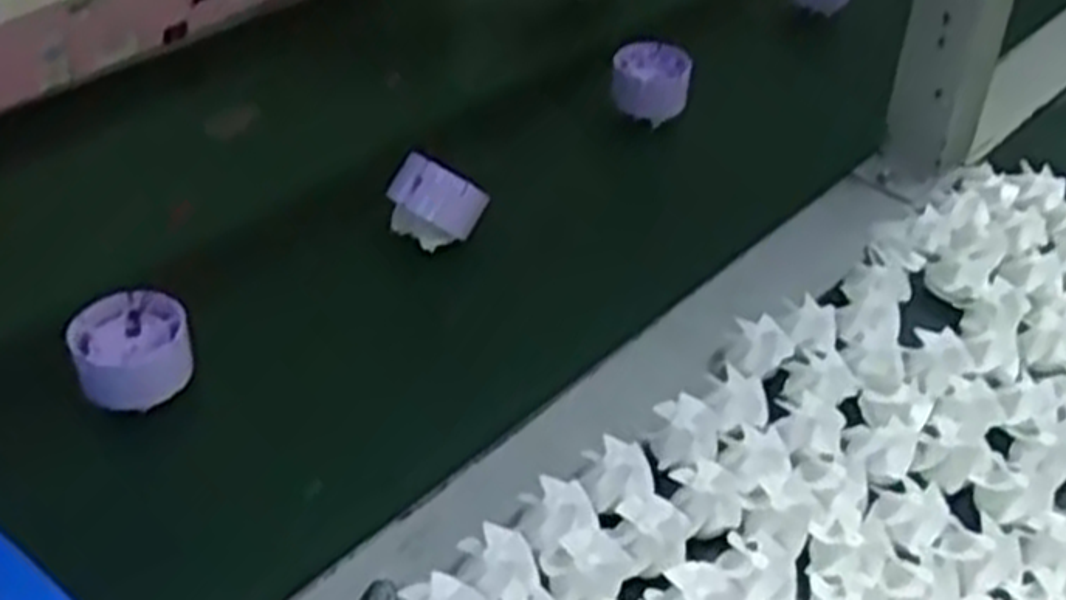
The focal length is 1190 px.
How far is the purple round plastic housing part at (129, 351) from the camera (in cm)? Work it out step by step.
Endpoints: (65, 343), (191, 343)
Physical size: about 5.5 cm
Size in pixels = 191 - 65 = 126 px
Distance from the camera = focal length * physical size / size in pixels = 1190 * 5.5 / 126 = 51.9 cm
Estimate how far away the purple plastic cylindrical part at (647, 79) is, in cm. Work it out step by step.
Endpoints: (652, 40), (653, 128)
Physical size: about 5.3 cm
Size in pixels = sqrt((653 - 652)^2 + (128 - 40)^2) = 88 px
Distance from the camera = focal length * physical size / size in pixels = 1190 * 5.3 / 88 = 71.7 cm
